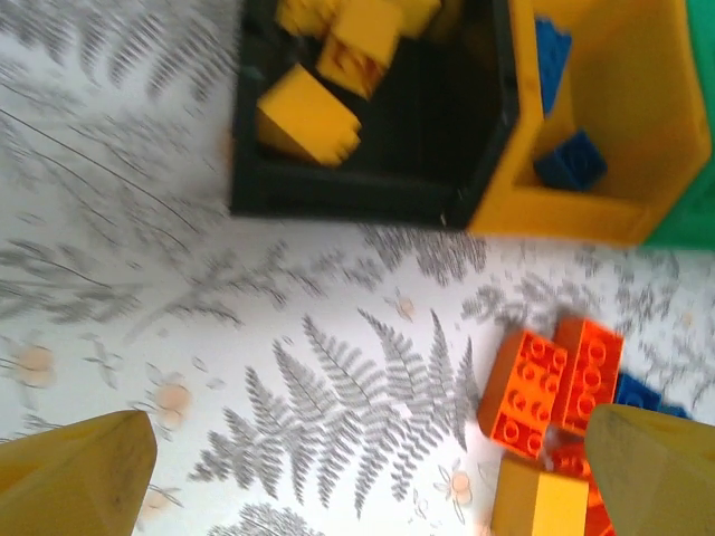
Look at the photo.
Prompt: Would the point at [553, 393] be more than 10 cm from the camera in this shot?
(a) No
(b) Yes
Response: b

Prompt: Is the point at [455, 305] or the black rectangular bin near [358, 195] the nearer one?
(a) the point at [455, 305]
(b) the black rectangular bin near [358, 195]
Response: b

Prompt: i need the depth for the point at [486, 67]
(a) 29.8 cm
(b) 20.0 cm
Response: b

